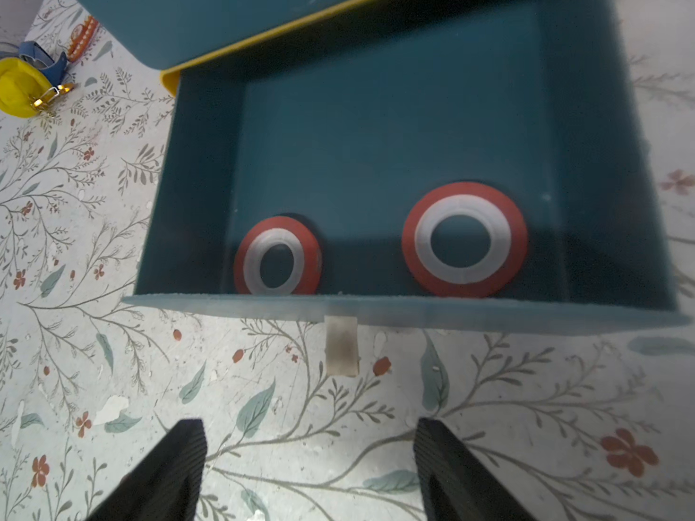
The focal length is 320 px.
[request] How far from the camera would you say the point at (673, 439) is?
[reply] 12.9 cm
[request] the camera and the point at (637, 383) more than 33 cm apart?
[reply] No
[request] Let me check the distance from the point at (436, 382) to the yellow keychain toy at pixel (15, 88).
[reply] 48.3 cm
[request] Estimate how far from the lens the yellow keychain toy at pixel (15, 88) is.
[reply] 29.9 cm
